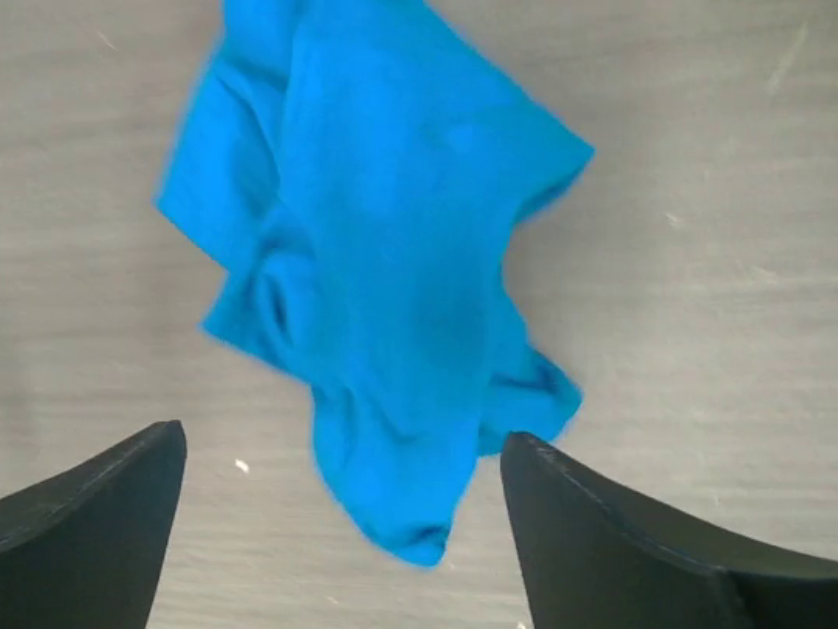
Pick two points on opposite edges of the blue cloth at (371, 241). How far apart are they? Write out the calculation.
Real size ~ 24.0 cm
Opposite edges: (201, 82), (564, 422)
Size in pixels = sqrt((564 - 201)**2 + (422 - 82)**2) = 497 px
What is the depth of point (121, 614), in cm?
11.2
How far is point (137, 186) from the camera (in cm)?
34.2
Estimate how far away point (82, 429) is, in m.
0.376
